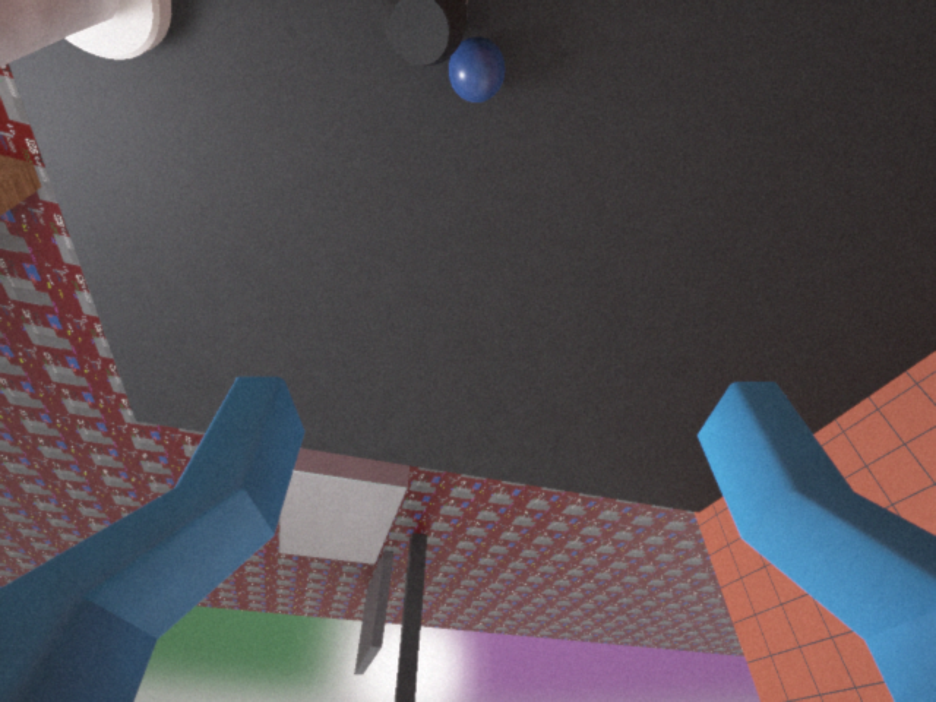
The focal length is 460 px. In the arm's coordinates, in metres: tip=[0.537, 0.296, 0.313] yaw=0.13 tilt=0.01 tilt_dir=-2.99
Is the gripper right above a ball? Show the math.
Ball: at (477, 69)
Spot straight below the gripper: (484, 53)
Offset right in the picture ≈ -0.004 m
Offset up in the picture ≈ -0.009 m
Picture right, in the arm's axes = (cos(yaw), sin(yaw)) = (cos(0.13), sin(0.13)) = (0.992, 0.130)
Picture up, in the arm's axes = (-sin(yaw), cos(yaw)) = (-0.130, 0.992)
Move = offset right × picture right + offset up × picture up = -0.004 × (0.992, 0.130) + (-0.009) × (-0.130, 0.992) = (-0.003, -0.009) m
Goal = tip + move = (0.537, 0.296) + (-0.003, -0.009) = (0.534, 0.287) m
Length of the move = √((-0.003)² + (-0.009)²) = 0.009 m
Lined up (within 0.02 m)? 0.009 < 0.02, so yes
